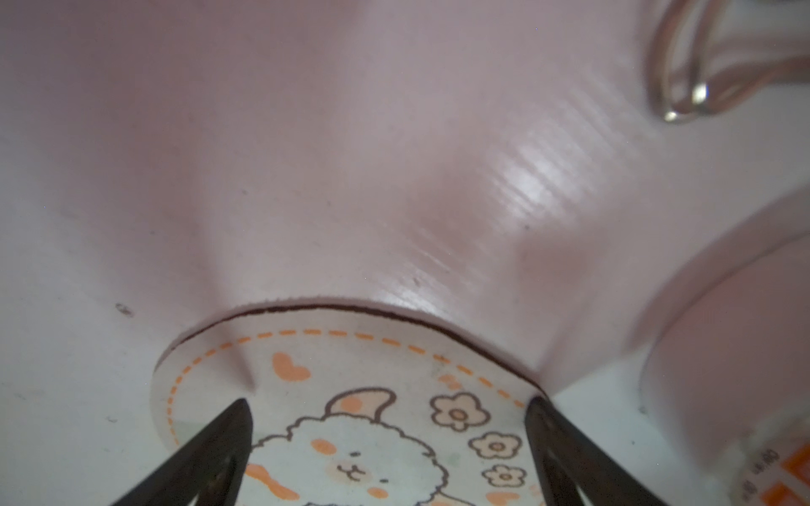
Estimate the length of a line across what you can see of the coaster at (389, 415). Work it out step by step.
Actual span ~ 14.7 cm
Edges: (151, 405), (525, 405)
Span in the image = 525 - 151 = 374 px
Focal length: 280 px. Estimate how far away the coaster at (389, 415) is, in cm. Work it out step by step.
Depth = focal length * actual span / span in the image = 280 * 14.7 / 374 = 11.0 cm
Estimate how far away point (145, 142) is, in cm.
6.5
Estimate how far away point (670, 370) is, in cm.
7.3
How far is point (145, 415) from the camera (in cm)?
12.5
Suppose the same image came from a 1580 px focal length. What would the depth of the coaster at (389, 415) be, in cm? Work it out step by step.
Depth = focal length * actual span / span in the image = 1580 * 14.7 / 374 = 62.1 cm
